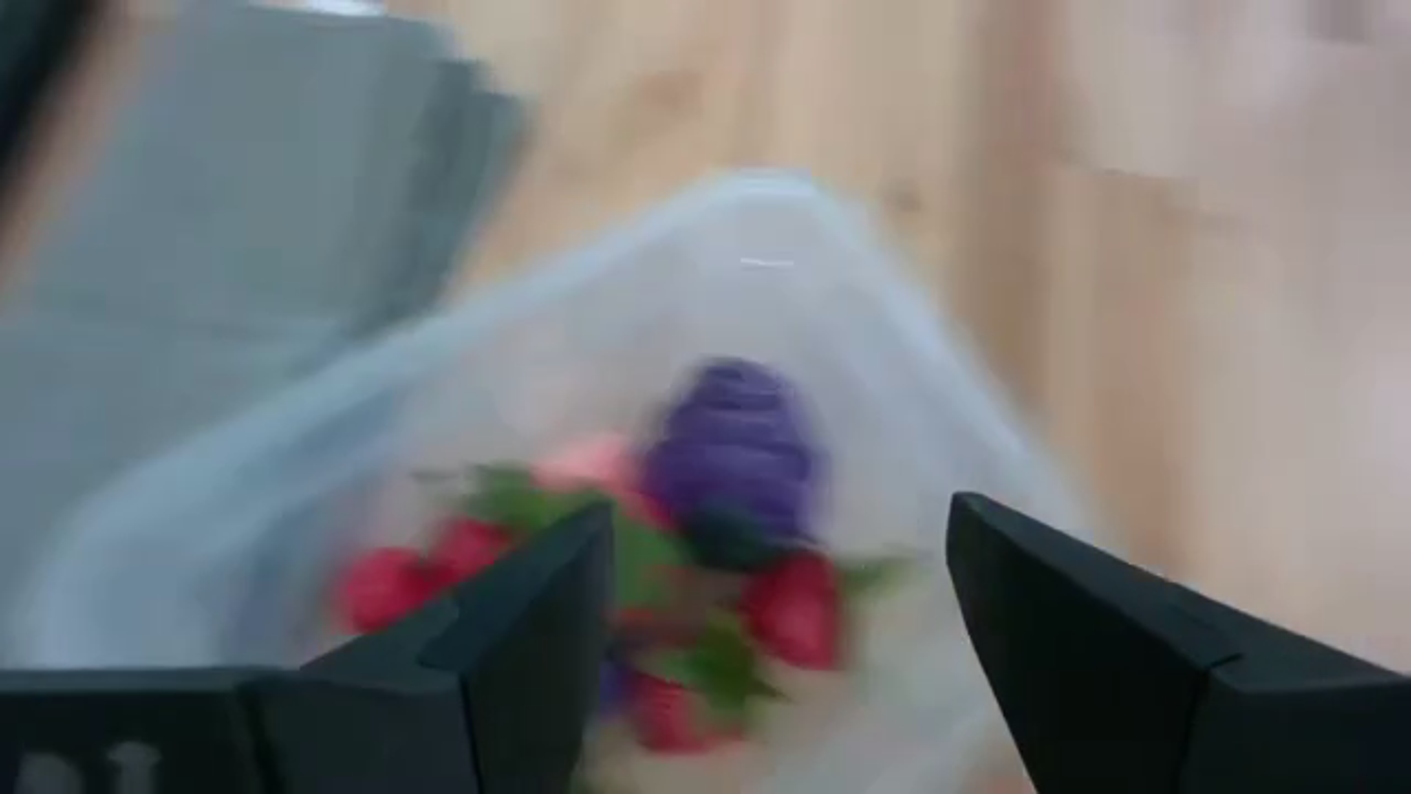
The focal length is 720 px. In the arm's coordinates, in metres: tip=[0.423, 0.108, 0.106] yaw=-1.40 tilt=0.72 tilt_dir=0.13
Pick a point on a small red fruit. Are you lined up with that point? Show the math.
Small red fruit: at (472, 543)
Spot straight below the gripper: (743, 590)
Offset right in the picture ≈ -0.068 m
Offset up in the picture ≈ 0.011 m
Picture right, in the arm's axes = (cos(yaw), sin(yaw)) = (cos(-1.40), sin(-1.40)) = (0.170, -0.985)
Picture up, in the arm's axes = (-sin(yaw), cos(yaw)) = (0.985, 0.170)
Move = offset right * picture right + offset up * picture up = -0.068 * (0.170, -0.985) + 0.011 * (0.985, 0.170) = (-0.001, 0.069) m
Target = tip + move = (0.423, 0.108) + (-0.001, 0.069) = (0.422, 0.177) m
Length of the move = sqrt((-0.001)^2 + 0.069^2) = 0.069 m
Lined up (within 0.02 m)? 0.069 >= 0.02, so no
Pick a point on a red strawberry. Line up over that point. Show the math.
Red strawberry: at (790, 605)
Spot straight below the gripper: (743, 590)
Offset right in the picture ≈ 0.011 m
Offset up in the picture ≈ -0.004 m
Picture right, in the arm's axes = (cos(yaw), sin(yaw)) = (cos(-1.40), sin(-1.40)) = (0.170, -0.985)
Picture up, in the arm's axes = (-sin(yaw), cos(yaw)) = (0.985, 0.170)
Move = offset right * picture right + offset up * picture up = 0.011 * (0.170, -0.985) + (-0.004) * (0.985, 0.170) = (-0.002, -0.012) m
Target = tip + move = (0.423, 0.108) + (-0.002, -0.012) = (0.421, 0.096) m
Length of the move = sqrt((-0.002)^2 + (-0.012)^2) = 0.012 m
Lined up already (within 0.02 m)? 0.012 < 0.02, so yes
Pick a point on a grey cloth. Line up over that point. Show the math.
Grey cloth: at (281, 197)
Spot straight below the gripper: (743, 590)
Offset right in the picture ≈ -0.147 m
Offset up in the picture ≈ 0.124 m
Picture right, in the arm's axes = (cos(yaw), sin(yaw)) = (cos(-1.40), sin(-1.40)) = (0.170, -0.985)
Picture up, in the arm's axes = (-sin(yaw), cos(yaw)) = (0.985, 0.170)
Move = offset right * picture right + offset up * picture up = -0.147 * (0.170, -0.985) + 0.124 * (0.985, 0.170) = (0.097, 0.166) m
Target = tip + move = (0.423, 0.108) + (0.097, 0.166) = (0.520, 0.274) m
Length of the move = sqrt(0.097^2 + 0.166^2) = 0.192 m
Lined up already (within 0.02 m)? 0.192 >= 0.02, so no
